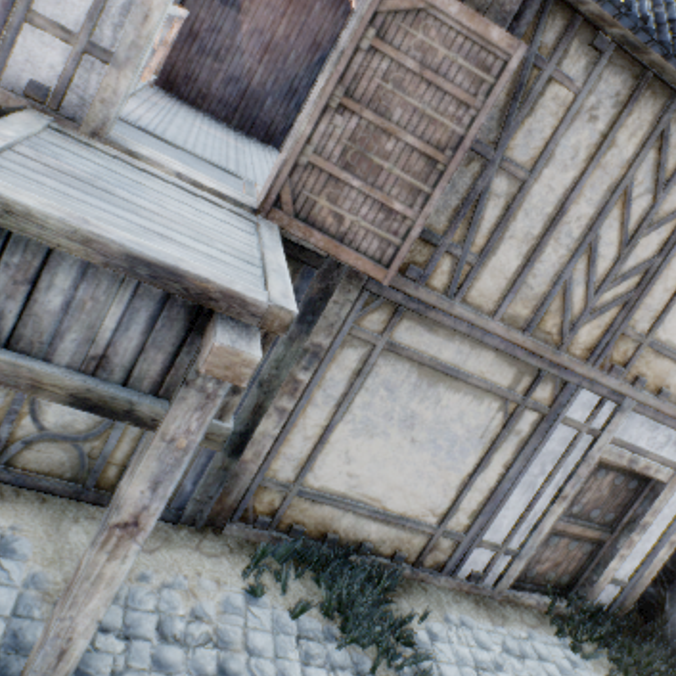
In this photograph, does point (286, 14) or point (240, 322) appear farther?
point (286, 14)

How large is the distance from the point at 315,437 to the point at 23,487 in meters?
2.48

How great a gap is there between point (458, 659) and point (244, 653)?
91.9 inches

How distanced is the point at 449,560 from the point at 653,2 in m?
6.06

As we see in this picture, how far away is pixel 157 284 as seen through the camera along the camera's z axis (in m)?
3.28

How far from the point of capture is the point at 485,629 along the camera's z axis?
23.2ft

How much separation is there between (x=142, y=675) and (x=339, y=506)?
2.29 metres

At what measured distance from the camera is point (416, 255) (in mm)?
5470

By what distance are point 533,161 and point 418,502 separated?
378 centimetres

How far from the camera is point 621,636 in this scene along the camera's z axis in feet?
26.9

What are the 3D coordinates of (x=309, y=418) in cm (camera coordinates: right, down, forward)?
(-23, 74, 607)

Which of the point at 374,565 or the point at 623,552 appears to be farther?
the point at 623,552

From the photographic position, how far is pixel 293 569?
21.3 ft

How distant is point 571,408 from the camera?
6.57 metres

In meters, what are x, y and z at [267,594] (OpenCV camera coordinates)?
(-0.59, 2.31, 6.06)

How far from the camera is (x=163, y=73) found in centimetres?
925

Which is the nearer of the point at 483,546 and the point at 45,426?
the point at 45,426

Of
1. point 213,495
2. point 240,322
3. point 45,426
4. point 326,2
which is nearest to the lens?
point 240,322

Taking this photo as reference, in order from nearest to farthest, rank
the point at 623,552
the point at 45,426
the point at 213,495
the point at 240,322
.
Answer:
1. the point at 240,322
2. the point at 45,426
3. the point at 213,495
4. the point at 623,552

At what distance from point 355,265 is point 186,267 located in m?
1.99

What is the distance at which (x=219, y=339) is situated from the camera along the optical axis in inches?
123

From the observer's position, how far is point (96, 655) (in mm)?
4874

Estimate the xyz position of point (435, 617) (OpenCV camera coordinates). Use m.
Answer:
(1.10, 2.95, 6.85)
